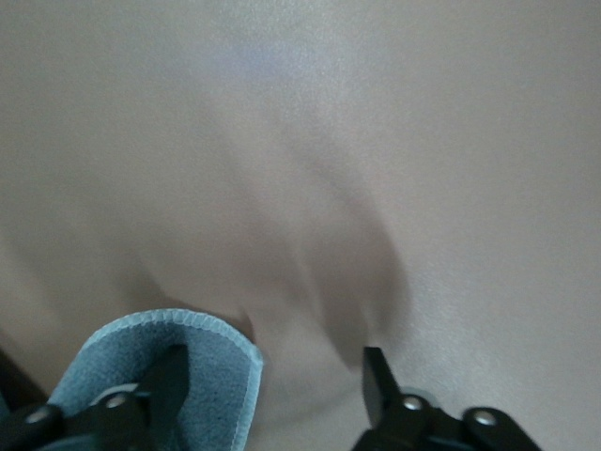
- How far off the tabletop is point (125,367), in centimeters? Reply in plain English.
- Its height is 1.8 centimetres.
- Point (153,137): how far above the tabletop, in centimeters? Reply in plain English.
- Its height is 0.0 centimetres.
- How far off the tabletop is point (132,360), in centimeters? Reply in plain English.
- Its height is 1.7 centimetres.
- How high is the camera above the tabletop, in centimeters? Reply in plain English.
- The camera is at 14.6 centimetres.
